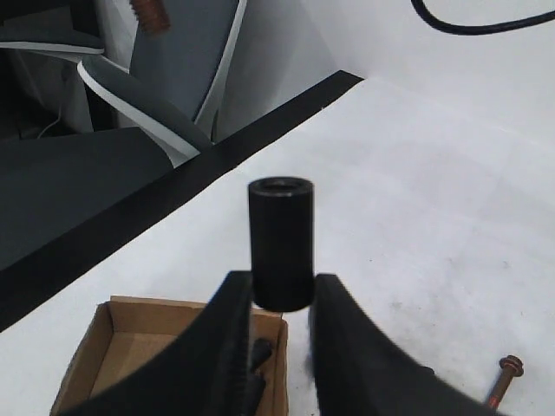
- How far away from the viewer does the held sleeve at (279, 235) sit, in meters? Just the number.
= 0.112
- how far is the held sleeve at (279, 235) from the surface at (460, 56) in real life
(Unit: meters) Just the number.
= 0.675
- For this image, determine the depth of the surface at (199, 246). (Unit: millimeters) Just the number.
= 456
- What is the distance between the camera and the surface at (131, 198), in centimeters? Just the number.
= 50.4
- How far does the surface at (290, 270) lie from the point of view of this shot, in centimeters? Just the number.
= 11.4
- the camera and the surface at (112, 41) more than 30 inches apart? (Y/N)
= Y
